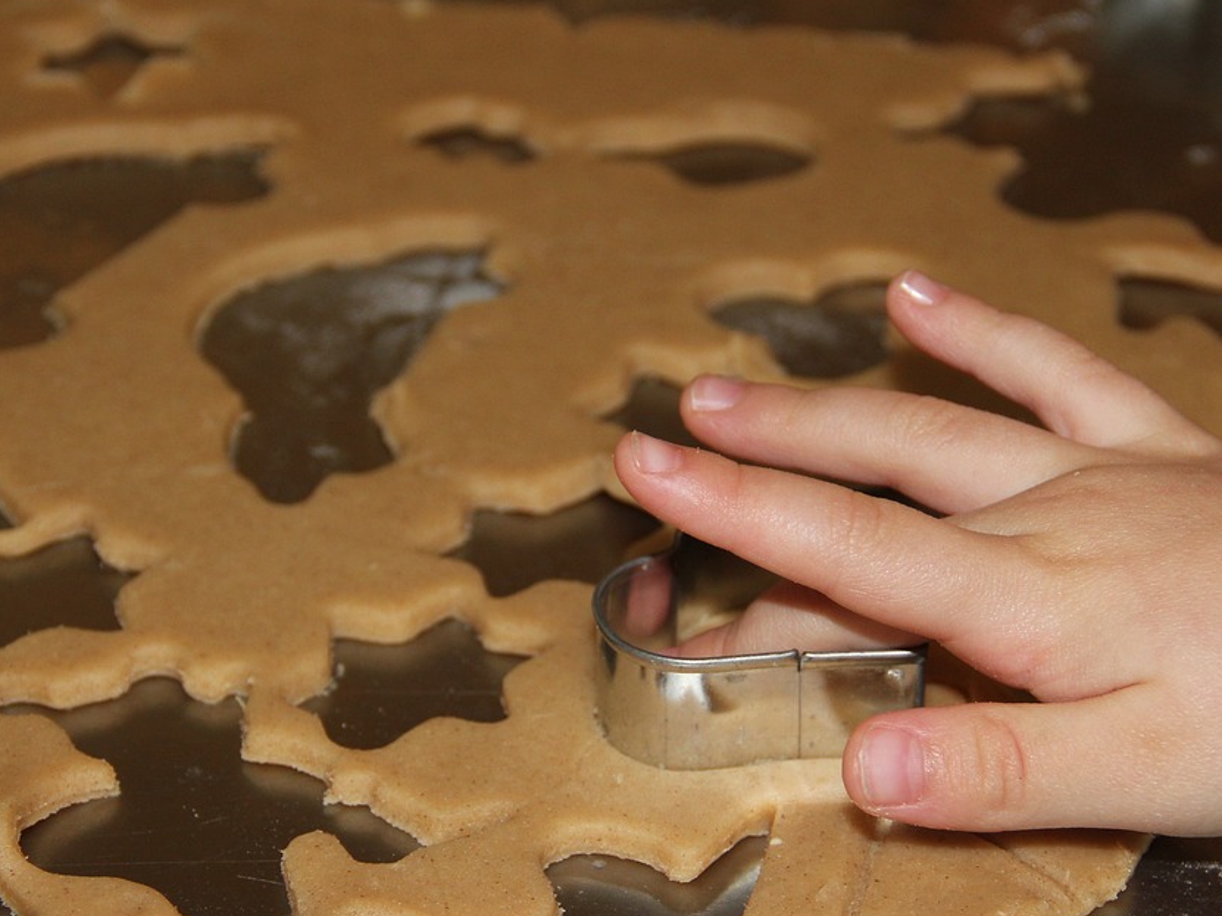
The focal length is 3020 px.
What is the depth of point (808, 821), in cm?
42.0
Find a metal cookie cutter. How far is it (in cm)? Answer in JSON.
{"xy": [725, 687], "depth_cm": 42.0}
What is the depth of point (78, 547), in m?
0.477
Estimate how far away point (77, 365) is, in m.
0.518
